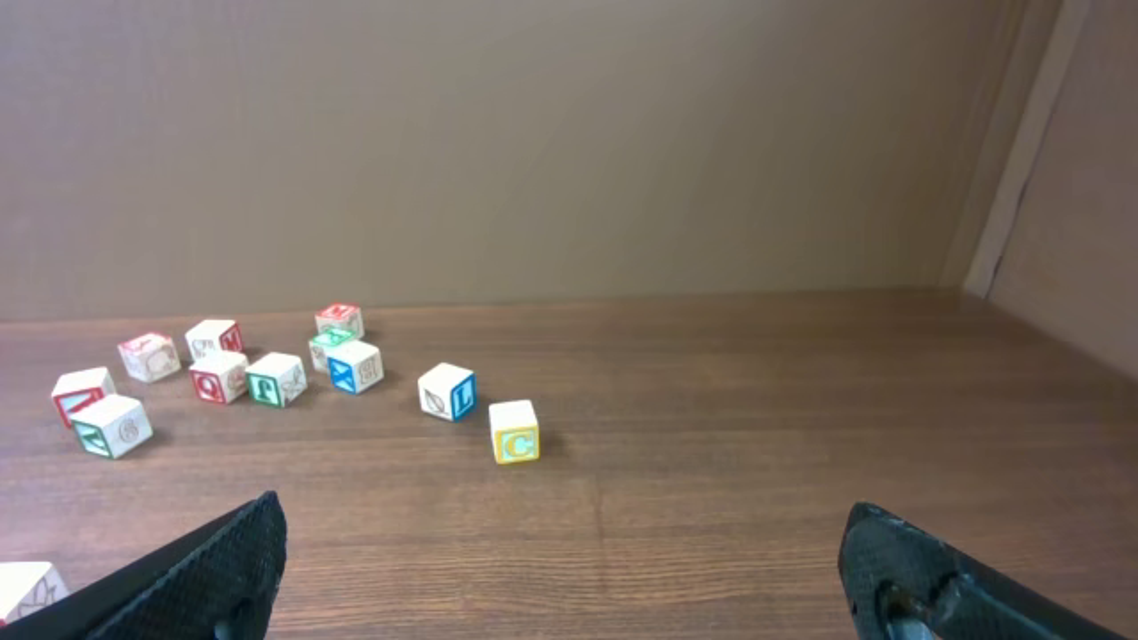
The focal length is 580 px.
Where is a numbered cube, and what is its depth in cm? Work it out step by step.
Position in the image: (448, 392)
Edge pixels: (420, 392), (475, 392)
Size in the image = 475 - 420 = 55 px
Real size ~ 4.1 cm
Depth = focal length * real size / size in the image = 580 * 4.1 / 55 = 43.2 cm
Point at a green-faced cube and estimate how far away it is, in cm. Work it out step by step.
Position in the image: (112, 425)
Edge pixels: (99, 400), (125, 453)
Size in the image = sqrt((125 - 99)**2 + (453 - 400)**2) = 59 px
Real size ~ 4.1 cm
Depth = focal length * real size / size in the image = 580 * 4.1 / 59 = 40.3 cm
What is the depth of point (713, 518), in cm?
34.7
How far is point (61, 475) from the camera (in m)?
0.380
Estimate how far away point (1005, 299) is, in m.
0.632
